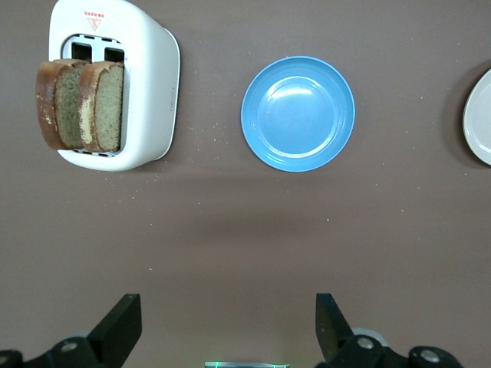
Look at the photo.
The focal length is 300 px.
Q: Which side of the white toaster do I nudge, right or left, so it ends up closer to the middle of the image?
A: Left
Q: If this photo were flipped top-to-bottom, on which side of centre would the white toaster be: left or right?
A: Left
